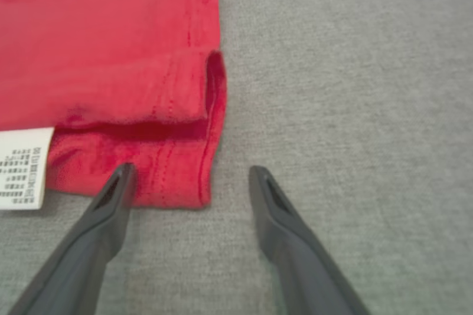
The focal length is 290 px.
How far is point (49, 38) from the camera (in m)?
0.176
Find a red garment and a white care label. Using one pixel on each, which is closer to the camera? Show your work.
Red garment: pixel (77, 52), depth ≈ 15.9 cm
White care label: pixel (16, 160), depth ≈ 10.4 cm
Comparison: 10.4 < 15.9
Closer to the camera: white care label
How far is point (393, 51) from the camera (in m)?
0.128
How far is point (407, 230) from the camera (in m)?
0.086
